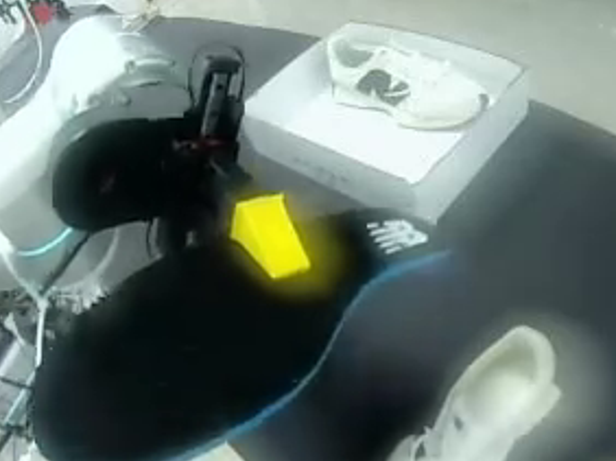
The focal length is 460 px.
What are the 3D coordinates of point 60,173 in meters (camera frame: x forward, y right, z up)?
(0.221, -0.134, 0.035)

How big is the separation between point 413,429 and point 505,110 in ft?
1.506

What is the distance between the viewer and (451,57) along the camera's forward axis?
692 mm

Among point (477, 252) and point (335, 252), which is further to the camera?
point (477, 252)

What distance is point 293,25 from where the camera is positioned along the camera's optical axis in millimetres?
2782

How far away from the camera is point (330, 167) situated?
2.179 ft

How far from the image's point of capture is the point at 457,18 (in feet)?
7.436

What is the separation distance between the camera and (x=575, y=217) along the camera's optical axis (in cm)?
54.3

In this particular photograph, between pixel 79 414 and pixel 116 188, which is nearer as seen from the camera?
pixel 79 414

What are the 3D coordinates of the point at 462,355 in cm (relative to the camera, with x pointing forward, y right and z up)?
(49.8, 17.6, -14.3)

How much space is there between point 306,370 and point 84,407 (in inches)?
3.14

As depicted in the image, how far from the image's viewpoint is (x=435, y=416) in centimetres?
46.8

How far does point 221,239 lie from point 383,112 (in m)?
0.621

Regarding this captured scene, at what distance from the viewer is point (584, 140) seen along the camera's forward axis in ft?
2.000

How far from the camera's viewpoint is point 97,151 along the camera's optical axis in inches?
9.03

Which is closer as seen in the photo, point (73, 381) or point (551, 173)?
point (73, 381)

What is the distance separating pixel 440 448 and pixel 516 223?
332 millimetres

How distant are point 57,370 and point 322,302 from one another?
0.362ft

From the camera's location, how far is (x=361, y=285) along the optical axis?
0.211 meters

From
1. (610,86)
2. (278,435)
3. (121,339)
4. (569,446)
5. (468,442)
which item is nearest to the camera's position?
(121,339)

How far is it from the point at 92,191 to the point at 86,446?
155 mm

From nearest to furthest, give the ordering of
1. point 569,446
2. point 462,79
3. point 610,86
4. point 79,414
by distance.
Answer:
point 79,414 → point 569,446 → point 462,79 → point 610,86

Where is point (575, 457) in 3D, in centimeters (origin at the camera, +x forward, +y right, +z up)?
(38.1, 27.5, -23.6)
